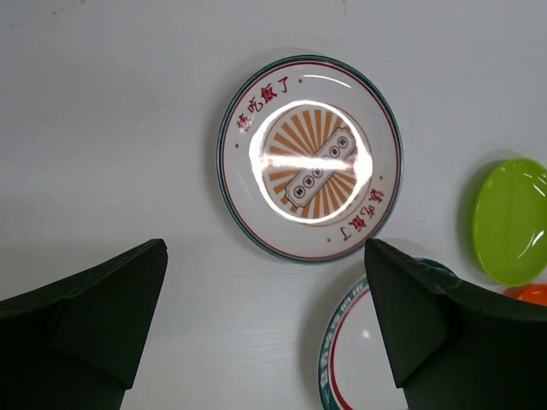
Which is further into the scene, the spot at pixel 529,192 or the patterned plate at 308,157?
spot at pixel 529,192
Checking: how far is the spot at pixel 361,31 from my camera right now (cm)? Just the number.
31.3
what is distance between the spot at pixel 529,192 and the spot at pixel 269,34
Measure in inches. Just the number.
14.1
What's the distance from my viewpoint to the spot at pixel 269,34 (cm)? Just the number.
28.2
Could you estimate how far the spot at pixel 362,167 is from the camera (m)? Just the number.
0.322
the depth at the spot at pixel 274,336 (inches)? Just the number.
11.9
